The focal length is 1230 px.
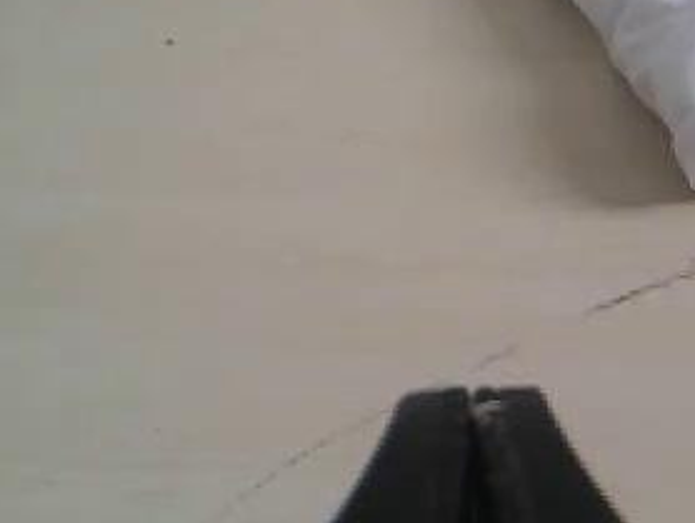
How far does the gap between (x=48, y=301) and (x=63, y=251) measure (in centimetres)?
2.5

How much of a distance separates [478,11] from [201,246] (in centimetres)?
17.8

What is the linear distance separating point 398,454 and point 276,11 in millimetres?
456

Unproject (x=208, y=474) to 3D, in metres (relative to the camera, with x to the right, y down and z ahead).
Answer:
(-0.037, 0.058, 0.349)

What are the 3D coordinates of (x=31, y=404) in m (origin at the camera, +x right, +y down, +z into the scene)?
(-0.092, 0.041, 0.377)

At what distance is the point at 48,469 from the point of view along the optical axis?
0.357m

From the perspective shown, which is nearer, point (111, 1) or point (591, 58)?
point (591, 58)

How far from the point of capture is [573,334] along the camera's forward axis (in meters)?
0.371

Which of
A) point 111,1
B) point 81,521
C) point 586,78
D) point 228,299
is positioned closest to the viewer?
point 81,521

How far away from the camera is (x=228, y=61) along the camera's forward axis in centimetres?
51.0

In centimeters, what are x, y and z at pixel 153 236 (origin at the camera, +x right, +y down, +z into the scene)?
(-6.6, -0.9, 42.9)

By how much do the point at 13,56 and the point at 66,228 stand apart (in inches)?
4.99

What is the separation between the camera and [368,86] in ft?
1.597

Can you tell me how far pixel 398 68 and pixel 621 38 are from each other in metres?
0.091

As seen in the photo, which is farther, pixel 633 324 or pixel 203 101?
pixel 203 101

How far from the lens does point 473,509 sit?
0.326 feet

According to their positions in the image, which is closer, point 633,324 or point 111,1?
point 633,324

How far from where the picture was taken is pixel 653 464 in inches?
13.09

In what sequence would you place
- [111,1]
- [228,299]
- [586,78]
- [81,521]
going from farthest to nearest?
[111,1]
[586,78]
[228,299]
[81,521]

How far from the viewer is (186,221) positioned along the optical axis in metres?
0.433

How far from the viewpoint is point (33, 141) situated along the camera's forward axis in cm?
48.0

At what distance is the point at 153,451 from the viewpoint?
14.06 inches

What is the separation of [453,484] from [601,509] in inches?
0.46
